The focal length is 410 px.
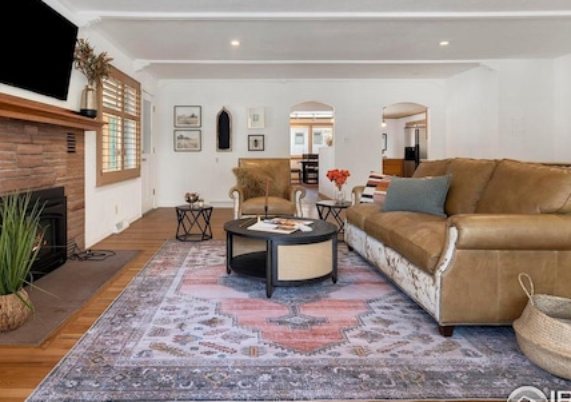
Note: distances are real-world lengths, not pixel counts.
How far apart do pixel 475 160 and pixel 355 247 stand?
1.36m

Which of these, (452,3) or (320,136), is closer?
(452,3)

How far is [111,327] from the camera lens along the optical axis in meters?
2.44

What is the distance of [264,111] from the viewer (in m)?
7.96

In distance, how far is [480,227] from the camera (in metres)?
2.38

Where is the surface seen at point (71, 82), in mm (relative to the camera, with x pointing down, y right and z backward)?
(-1172, -2117, -3792)

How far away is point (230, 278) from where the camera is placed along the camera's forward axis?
3.46 metres

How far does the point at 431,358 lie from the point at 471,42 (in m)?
4.56

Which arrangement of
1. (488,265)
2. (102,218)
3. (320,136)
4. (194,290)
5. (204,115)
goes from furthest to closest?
1. (320,136)
2. (204,115)
3. (102,218)
4. (194,290)
5. (488,265)

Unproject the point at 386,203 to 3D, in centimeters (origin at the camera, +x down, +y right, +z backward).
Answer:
(1, 92, -397)

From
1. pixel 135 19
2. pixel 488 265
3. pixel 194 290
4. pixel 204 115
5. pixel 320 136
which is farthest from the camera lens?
pixel 320 136

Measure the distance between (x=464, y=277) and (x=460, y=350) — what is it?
1.26ft

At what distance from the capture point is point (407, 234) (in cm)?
301

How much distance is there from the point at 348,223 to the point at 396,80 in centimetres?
483

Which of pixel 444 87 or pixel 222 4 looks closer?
pixel 222 4

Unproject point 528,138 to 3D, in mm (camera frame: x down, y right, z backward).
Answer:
(-982, 3664, -6640)

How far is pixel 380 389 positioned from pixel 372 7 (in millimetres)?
3364

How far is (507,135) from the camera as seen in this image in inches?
264

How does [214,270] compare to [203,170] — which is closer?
[214,270]

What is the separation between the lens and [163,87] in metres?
7.65

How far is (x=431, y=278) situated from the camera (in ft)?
8.46

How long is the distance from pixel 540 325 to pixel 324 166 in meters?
7.74

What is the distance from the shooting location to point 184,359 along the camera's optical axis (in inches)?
83.6
